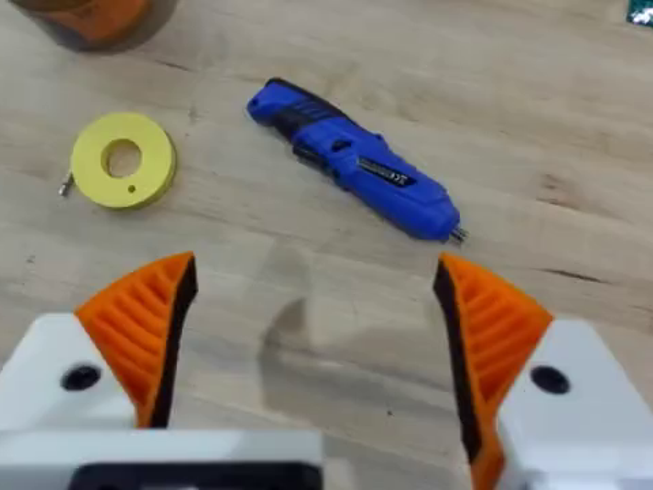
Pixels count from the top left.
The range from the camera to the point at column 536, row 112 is 18 inches.
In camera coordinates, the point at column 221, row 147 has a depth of 18 inches.
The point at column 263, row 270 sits 17 inches from the camera.
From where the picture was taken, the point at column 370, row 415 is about 17 inches away.
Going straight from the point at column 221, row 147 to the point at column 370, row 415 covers 11 inches.
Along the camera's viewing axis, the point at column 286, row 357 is 17 inches out.
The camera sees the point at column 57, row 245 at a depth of 17 inches.
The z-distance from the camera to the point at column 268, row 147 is 18 inches.
